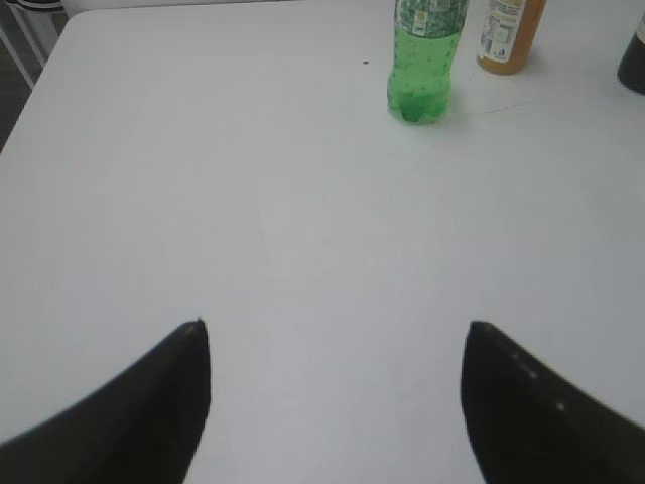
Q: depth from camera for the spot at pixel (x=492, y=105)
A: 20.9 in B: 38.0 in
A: A
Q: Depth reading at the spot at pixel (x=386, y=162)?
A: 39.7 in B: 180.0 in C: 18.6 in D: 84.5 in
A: C
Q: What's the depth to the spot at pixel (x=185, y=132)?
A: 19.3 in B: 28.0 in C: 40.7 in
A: A
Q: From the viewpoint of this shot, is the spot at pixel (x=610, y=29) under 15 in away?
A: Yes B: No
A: B
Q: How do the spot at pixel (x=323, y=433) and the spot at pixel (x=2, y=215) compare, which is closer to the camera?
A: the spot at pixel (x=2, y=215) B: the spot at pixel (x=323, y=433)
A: B
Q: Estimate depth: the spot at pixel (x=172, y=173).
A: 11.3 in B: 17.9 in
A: B
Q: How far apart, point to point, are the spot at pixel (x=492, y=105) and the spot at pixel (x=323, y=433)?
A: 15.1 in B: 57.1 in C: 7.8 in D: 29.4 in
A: A
